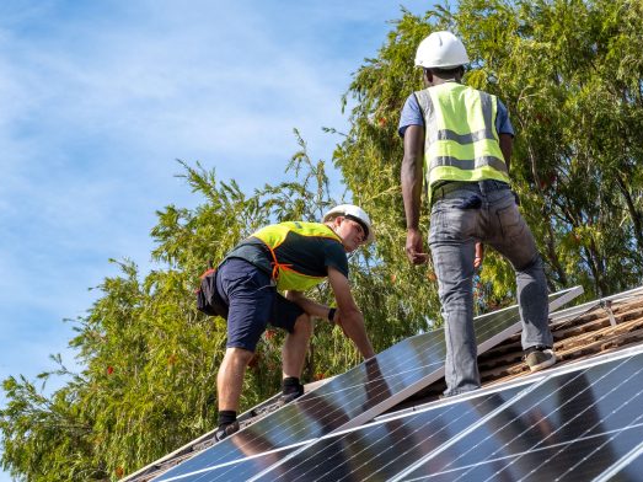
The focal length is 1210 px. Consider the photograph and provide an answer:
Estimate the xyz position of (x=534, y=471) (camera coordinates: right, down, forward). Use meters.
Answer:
(0.69, 0.75, 3.92)

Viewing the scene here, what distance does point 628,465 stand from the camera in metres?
3.57

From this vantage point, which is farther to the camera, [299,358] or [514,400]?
[299,358]

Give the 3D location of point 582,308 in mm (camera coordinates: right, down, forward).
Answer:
(1841, 473, 8536)

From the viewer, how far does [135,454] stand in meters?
18.3

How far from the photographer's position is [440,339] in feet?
28.2

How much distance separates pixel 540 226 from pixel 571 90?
12.3ft

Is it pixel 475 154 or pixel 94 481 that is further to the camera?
pixel 94 481

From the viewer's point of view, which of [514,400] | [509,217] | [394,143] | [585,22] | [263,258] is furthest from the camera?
[585,22]

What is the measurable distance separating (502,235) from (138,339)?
15499 millimetres

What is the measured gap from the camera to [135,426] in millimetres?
18356

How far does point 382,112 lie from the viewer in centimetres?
2249

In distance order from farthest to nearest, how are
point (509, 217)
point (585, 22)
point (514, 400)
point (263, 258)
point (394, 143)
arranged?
point (585, 22)
point (394, 143)
point (263, 258)
point (509, 217)
point (514, 400)

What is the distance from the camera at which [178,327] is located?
18.0 meters

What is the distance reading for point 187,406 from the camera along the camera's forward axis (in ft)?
58.1

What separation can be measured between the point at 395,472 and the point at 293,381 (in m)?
4.28

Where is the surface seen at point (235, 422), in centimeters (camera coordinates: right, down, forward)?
(-59, 123, 826)

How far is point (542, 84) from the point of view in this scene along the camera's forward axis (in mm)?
22395

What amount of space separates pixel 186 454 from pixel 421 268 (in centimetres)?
1032

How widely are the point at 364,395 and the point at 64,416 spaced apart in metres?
17.8

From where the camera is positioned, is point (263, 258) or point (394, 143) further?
point (394, 143)

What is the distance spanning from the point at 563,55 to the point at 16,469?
46.4ft

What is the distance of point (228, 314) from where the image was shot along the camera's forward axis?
330 inches
